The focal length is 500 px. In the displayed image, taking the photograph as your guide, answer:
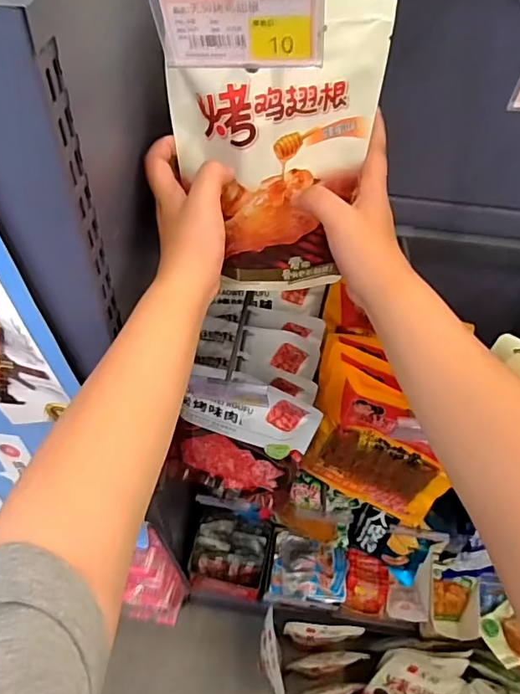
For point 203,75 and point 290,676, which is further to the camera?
point 290,676

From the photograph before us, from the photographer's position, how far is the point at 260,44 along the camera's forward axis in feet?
0.801

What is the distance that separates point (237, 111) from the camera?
0.390 m

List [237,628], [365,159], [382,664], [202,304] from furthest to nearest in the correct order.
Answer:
[237,628] > [382,664] > [365,159] > [202,304]

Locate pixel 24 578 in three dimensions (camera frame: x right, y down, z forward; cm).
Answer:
(-11.1, 11.0, 22.9)

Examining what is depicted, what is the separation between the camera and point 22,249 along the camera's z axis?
0.321 metres

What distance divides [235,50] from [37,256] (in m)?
0.179

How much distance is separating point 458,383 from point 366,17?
0.257 m

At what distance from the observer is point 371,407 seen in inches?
22.63

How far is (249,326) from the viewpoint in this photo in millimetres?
585

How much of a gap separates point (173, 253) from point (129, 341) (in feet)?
0.262

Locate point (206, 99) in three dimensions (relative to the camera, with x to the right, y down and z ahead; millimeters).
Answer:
(-43, -193, 391)

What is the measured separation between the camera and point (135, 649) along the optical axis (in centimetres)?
109.7

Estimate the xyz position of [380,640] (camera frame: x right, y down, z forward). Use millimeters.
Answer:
(270, 664, 1135)

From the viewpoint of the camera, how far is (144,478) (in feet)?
0.981

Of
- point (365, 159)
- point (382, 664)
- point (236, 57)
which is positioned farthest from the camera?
point (382, 664)

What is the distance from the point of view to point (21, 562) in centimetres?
23.6

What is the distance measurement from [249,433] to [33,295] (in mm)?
326

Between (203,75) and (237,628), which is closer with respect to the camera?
(203,75)

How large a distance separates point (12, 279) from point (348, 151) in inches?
11.04

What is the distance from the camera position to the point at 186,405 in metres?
0.600

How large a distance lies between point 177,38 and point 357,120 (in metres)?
0.194

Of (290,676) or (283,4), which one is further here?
(290,676)
